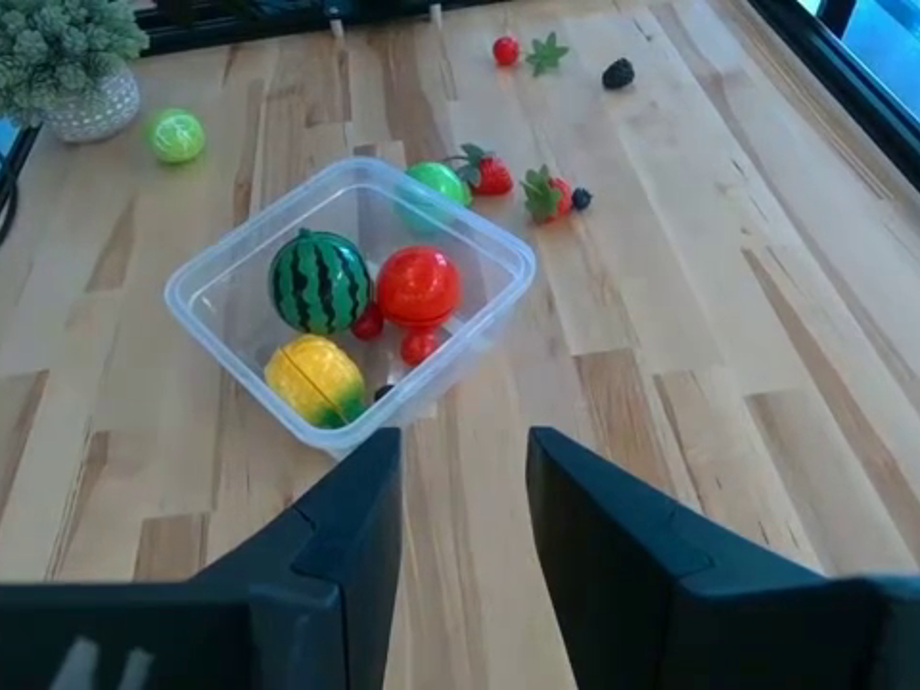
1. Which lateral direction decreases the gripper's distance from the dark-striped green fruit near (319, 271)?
Left
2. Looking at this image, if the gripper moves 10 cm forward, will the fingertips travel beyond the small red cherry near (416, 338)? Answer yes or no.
No
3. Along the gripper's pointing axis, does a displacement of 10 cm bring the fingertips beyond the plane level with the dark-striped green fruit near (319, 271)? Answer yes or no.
No
